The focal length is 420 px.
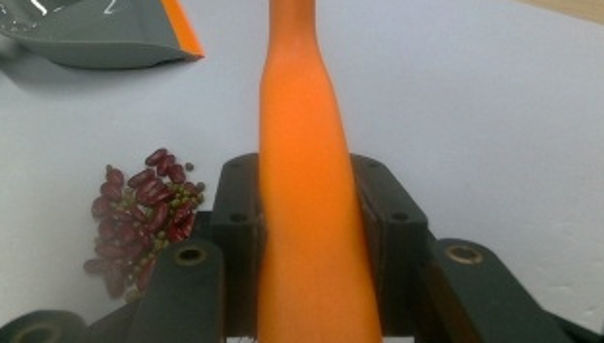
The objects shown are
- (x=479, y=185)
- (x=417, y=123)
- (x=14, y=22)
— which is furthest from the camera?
(x=14, y=22)

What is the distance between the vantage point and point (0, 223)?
0.208m

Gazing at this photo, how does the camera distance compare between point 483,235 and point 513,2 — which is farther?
point 513,2

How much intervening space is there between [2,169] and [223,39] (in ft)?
0.608

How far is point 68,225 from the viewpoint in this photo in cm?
20.7

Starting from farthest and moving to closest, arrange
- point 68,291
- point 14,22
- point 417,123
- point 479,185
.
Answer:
point 14,22 > point 417,123 > point 479,185 > point 68,291

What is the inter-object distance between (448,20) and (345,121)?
0.147 meters

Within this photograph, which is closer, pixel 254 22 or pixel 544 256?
pixel 544 256

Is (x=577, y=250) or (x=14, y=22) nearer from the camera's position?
(x=577, y=250)

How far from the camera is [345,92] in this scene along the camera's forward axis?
0.912 ft

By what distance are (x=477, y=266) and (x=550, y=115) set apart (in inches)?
8.85

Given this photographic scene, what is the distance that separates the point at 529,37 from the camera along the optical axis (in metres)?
0.315

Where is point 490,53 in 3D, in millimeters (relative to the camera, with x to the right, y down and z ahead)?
(130, -82, 303)

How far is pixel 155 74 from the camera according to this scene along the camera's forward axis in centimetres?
30.2

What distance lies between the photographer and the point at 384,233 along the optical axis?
0.076 meters

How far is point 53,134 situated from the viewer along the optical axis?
0.258 metres

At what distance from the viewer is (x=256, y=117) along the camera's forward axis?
0.863ft

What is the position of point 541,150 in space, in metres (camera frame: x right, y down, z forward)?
(0.127, -0.011, 0.236)

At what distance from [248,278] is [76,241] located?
162mm

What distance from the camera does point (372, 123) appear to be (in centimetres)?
25.6

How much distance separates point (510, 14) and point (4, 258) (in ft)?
1.235

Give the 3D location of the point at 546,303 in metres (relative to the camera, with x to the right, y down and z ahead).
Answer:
(0.096, 0.052, 0.176)

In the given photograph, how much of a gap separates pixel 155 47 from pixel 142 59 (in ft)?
0.045
